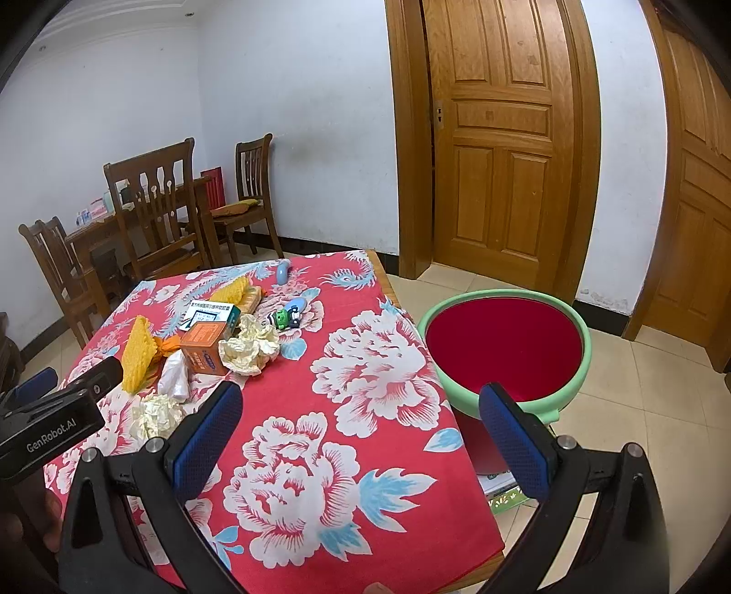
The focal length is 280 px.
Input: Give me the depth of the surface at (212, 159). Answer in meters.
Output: 2.144 meters
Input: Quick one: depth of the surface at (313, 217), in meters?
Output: 1.810 meters
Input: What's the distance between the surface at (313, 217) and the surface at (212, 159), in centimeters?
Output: 140.1 centimeters
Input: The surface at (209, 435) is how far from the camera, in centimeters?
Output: 7.5 centimeters
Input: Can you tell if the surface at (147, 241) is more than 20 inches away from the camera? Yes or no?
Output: yes
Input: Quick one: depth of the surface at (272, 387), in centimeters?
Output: 26.5 centimeters
